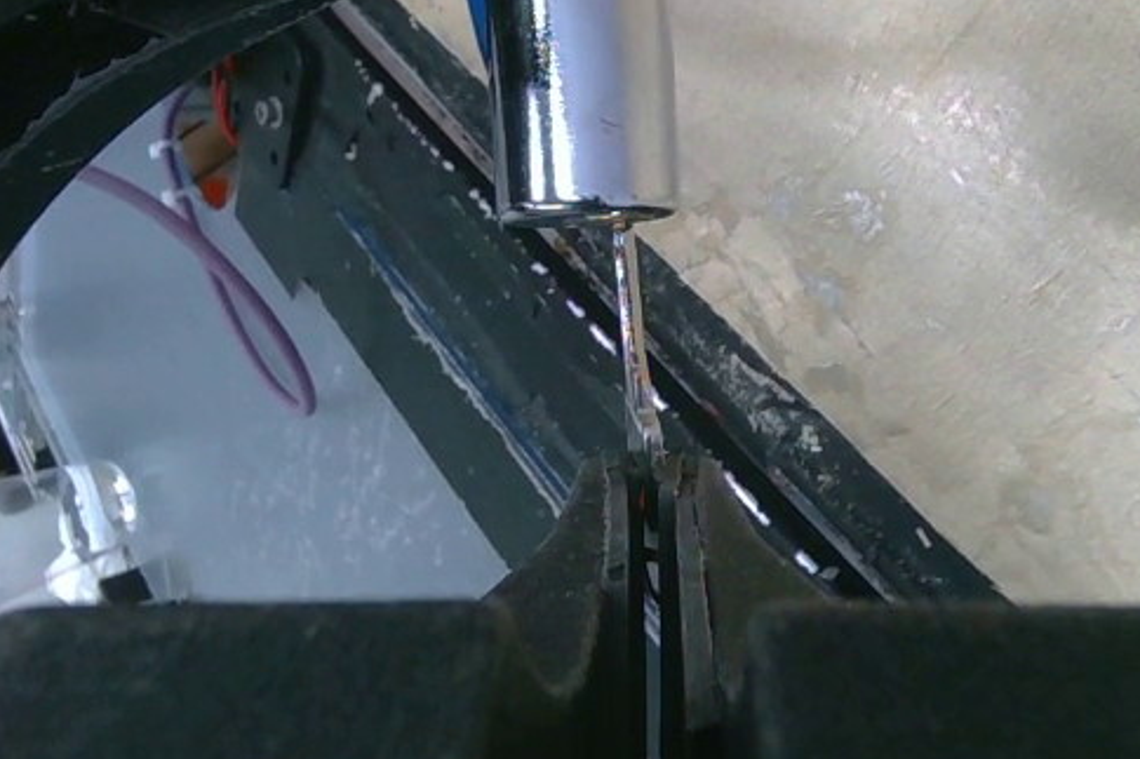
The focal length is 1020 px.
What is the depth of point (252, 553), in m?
0.56
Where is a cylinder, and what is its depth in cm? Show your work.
Position in the image: (588, 168)
Opposite edges: (491, 66), (670, 56)
Apparent size = √((670 - 491)² + (66 - 56)²) = 179 px
True size ≈ 2.3 cm
Distance from the camera = focal length × true size / apparent size = 1020 × 2.3 / 179 = 13.1 cm
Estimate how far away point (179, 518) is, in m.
0.65
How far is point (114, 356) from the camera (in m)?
0.68
